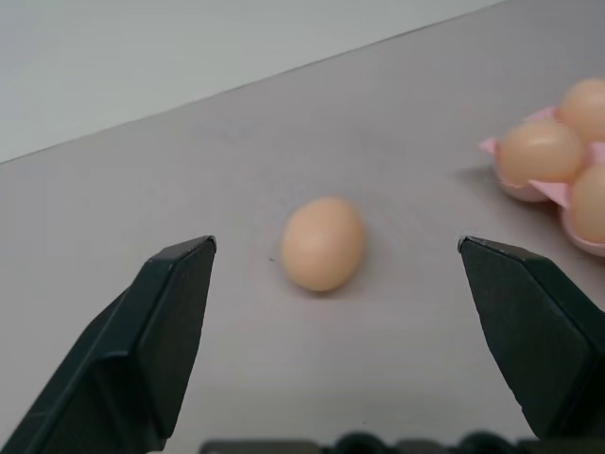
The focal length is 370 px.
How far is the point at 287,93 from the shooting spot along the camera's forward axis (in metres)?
0.303

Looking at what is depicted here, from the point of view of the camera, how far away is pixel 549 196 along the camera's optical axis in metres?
0.181

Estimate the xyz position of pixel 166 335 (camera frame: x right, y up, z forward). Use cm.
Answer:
(-2.5, -1.9, 6.8)

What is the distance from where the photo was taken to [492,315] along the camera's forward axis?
87 mm

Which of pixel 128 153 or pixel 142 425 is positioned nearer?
pixel 142 425

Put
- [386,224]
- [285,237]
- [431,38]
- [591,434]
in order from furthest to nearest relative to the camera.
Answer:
[431,38], [386,224], [285,237], [591,434]

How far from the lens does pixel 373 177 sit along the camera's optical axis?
0.236 meters

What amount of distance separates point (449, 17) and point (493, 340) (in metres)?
0.397

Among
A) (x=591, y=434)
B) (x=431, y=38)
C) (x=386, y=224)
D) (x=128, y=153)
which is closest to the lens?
(x=591, y=434)

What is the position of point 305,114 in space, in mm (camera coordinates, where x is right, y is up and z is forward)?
(2, 87, 283)

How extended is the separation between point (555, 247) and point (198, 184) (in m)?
0.210

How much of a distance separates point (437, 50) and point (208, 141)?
0.744 feet

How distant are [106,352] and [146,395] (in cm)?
1.1

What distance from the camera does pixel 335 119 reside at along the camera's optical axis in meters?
0.277

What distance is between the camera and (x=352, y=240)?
173mm

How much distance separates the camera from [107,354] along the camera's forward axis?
58 millimetres

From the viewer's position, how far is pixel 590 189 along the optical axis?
6.63 inches

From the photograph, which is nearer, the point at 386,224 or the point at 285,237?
the point at 285,237

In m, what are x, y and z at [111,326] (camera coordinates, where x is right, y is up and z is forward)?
(-0.032, -0.016, 0.062)

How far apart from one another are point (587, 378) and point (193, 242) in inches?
3.27

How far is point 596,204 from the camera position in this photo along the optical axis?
166 millimetres

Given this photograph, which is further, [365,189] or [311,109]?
[311,109]

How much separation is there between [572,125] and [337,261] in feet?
0.516
